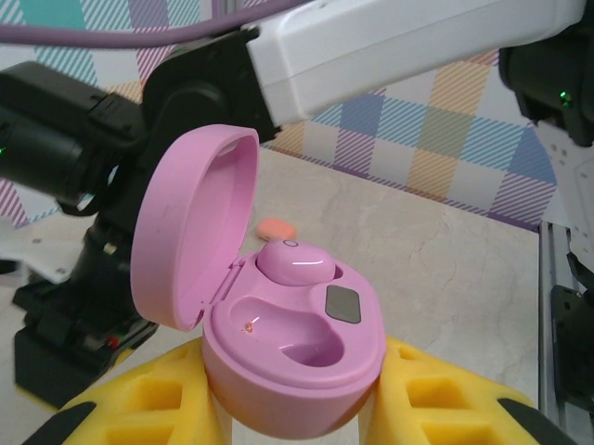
How far into the scene is the surface at <519, 367>, counting from the camera (cm)?
=> About 40.6 centimetres
Which has the lower depth value, the surface at <340, 343> or the surface at <350, 184>?
=> The surface at <340, 343>
Say the depth of the surface at <330, 302>. Give it in cm.
=> About 8.4 centimetres
Depth estimate for the surface at <404, 57>, please. Give it in cm.
=> About 19.8 centimetres
How much farther off is the surface at <544, 329> than the surface at <236, 53> (cm)?
=> About 27.8 centimetres
How far do you reckon the surface at <544, 329> is from the surface at <519, 367> (cm)?
=> About 8.6 centimetres
